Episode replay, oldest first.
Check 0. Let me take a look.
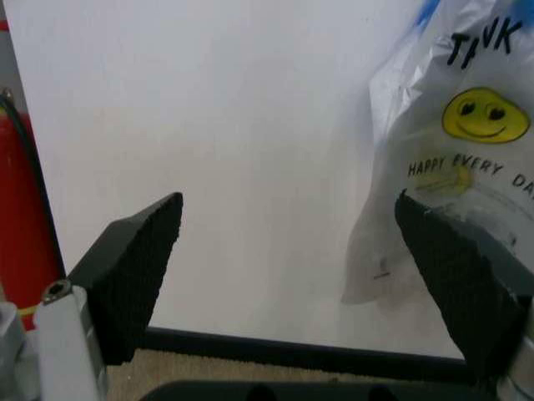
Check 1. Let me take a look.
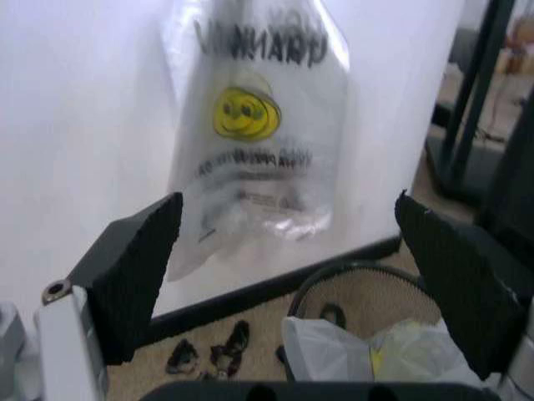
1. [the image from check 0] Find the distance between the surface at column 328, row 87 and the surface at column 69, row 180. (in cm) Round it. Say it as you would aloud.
fifty-five centimetres
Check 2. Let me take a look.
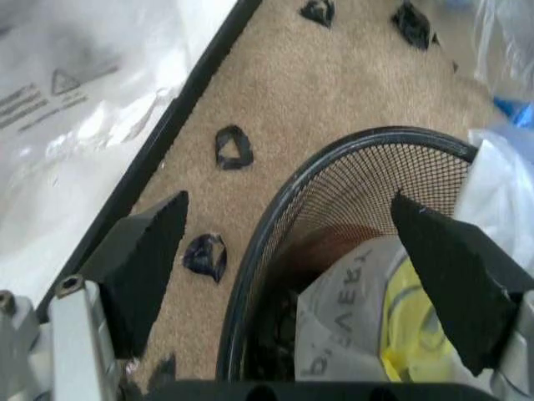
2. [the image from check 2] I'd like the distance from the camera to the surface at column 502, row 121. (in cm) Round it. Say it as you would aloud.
fifty-two centimetres
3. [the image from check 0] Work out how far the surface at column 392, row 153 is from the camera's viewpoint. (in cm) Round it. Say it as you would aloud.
forty centimetres
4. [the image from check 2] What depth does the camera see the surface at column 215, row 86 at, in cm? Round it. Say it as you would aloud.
forty-eight centimetres
